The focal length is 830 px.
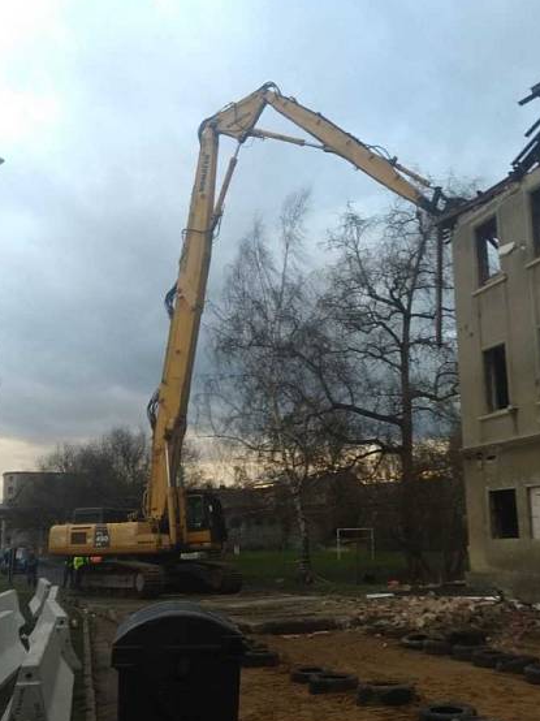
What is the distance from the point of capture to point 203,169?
25.0 m

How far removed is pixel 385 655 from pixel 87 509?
20.0 metres

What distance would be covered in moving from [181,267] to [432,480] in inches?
551

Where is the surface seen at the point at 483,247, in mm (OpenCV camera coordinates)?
(5492, -2885, 21375)

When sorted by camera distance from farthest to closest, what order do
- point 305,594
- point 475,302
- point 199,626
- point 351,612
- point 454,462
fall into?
point 454,462 > point 305,594 > point 475,302 > point 351,612 > point 199,626

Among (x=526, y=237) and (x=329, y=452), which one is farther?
(x=329, y=452)

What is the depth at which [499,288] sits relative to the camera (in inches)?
785

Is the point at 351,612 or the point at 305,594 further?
the point at 305,594

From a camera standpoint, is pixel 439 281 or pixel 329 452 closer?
pixel 439 281

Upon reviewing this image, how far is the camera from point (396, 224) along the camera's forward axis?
3137cm

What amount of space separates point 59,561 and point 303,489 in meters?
9.42

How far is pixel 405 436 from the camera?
31.3 meters

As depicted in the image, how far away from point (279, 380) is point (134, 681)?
26830mm

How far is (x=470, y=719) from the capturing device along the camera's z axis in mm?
7154

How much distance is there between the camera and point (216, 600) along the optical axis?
23.9 m

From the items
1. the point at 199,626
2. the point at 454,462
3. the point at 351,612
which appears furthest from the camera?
the point at 454,462

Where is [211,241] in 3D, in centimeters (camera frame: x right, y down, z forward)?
(-174, -353, 2485)

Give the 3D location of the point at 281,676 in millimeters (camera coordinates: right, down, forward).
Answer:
(154, 4165, 10702)

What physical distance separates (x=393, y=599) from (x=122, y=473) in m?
62.1

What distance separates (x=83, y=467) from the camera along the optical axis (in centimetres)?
7969

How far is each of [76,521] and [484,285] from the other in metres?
18.1

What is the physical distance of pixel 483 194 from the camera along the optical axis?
20548mm

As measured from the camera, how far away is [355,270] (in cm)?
3175
